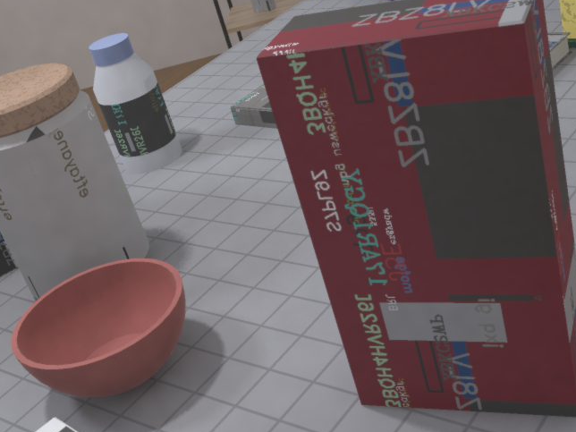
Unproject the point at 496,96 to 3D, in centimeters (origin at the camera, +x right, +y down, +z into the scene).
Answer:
(6.8, -3.9, 28.9)

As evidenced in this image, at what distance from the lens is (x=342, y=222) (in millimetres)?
339

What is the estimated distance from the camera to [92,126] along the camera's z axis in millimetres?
510

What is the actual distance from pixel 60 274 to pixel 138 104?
17.9 cm

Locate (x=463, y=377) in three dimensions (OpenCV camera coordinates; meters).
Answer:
(0.072, 0.066, 0.361)

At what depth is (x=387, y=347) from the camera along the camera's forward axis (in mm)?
366

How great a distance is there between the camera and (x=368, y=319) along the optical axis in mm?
362

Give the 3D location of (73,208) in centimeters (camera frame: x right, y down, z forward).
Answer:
(-12.1, -0.4, 50.5)

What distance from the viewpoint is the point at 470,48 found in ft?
0.929

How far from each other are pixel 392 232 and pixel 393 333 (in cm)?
5.0

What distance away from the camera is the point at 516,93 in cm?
28.6

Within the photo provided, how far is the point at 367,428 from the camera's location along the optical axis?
1.240 ft

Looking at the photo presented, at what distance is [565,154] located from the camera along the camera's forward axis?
0.533 m

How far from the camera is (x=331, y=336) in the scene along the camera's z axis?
1.445ft

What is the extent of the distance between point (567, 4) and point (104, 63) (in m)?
0.339

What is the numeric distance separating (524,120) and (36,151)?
0.949 feet
